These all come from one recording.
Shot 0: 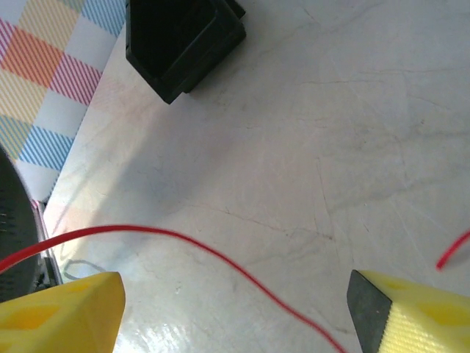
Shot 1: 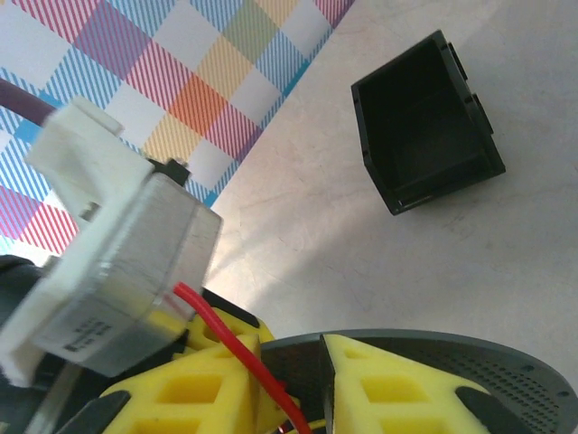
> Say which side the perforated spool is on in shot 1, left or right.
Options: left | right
right
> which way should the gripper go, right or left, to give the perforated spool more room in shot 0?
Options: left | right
right
